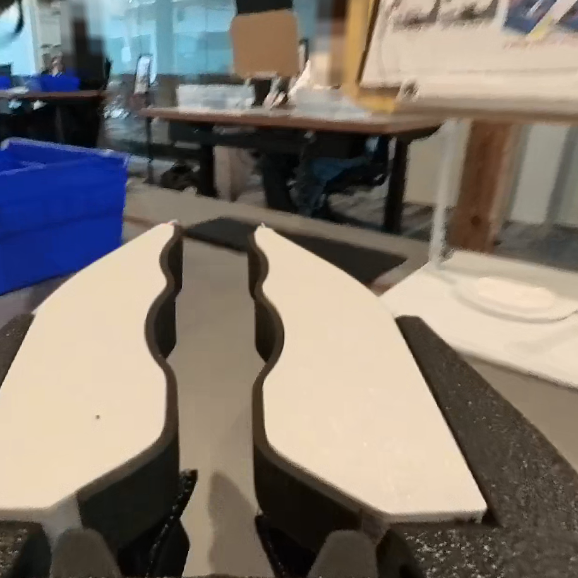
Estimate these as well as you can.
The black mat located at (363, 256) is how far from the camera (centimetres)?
55.5 centimetres
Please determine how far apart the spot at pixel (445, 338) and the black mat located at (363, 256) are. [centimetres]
19.0 centimetres
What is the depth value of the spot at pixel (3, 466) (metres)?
0.063 metres
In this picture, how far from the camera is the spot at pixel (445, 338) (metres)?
0.382 metres
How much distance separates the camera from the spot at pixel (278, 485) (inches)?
2.8 inches
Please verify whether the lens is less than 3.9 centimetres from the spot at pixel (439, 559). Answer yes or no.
no
